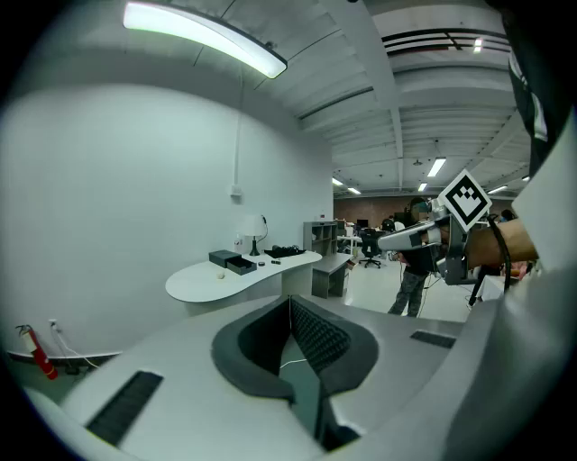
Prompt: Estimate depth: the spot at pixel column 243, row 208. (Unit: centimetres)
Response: About 121.3 centimetres.

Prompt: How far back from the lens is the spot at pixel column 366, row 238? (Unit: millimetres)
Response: Its depth is about 3414 millimetres.

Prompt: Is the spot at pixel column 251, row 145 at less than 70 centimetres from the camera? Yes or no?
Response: no

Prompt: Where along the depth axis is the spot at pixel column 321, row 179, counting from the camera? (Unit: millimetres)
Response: Depth: 2180 millimetres.

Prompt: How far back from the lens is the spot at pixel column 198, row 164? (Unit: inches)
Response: The depth is 34.7 inches.

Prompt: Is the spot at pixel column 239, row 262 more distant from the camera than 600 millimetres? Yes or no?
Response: yes

